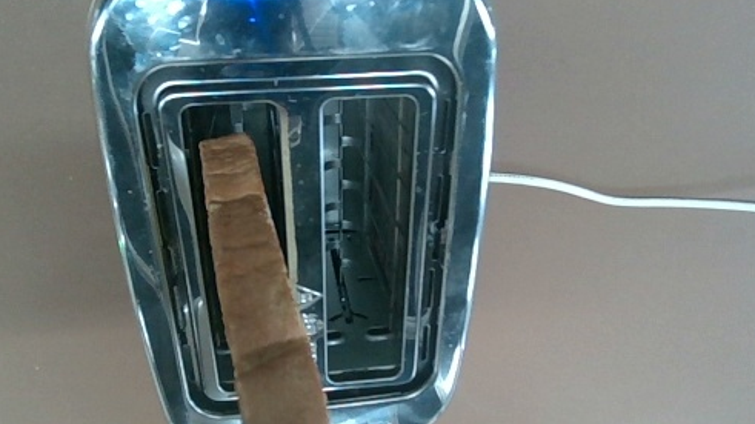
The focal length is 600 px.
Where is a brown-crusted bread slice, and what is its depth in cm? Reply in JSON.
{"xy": [279, 384], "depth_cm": 14.6}
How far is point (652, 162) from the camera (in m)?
0.459
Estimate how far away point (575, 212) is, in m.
0.472
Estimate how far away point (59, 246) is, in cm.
43.1
